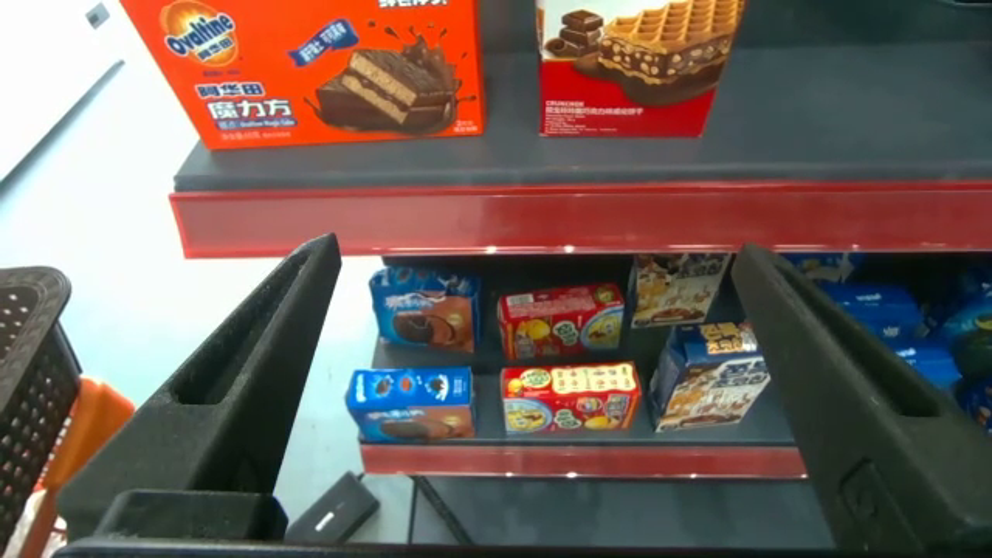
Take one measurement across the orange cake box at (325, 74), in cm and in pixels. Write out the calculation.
True size ≈ 17.1 cm
Edge pixels: (165, 74), (481, 74)
Apparent size = 481 − 165 = 316 px
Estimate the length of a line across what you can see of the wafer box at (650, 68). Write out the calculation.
True size ≈ 9.3 cm
Edge pixels: (541, 68), (724, 68)
Apparent size = 724 − 541 = 183 px
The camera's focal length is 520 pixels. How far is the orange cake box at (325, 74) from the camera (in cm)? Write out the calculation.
Distance = focal length × true size / apparent size = 520 × 17.1 / 316 = 28.1 cm
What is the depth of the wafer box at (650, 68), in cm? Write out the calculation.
Distance = focal length × true size / apparent size = 520 × 9.3 / 183 = 26.4 cm
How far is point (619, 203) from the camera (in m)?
0.281
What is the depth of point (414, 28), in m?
0.255
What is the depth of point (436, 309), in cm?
62.4
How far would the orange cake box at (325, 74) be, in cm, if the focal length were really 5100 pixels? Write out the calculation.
Distance = focal length × true size / apparent size = 5100 × 17.1 / 316 = 276.0 cm
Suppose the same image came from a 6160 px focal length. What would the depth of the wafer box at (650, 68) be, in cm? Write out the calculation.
Distance = focal length × true size / apparent size = 6160 × 9.3 / 183 = 313.0 cm
